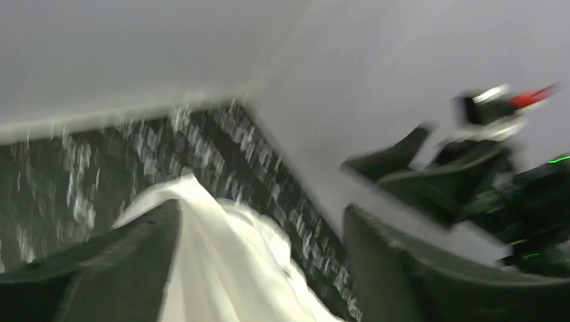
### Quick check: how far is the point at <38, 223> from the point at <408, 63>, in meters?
about 0.765 meters

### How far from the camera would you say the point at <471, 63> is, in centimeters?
about 66.1 centimeters

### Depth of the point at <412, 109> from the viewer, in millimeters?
about 745 millimeters

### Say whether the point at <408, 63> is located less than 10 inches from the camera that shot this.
no

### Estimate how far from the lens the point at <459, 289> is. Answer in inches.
about 2.4 inches

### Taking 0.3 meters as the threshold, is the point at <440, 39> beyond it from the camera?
yes

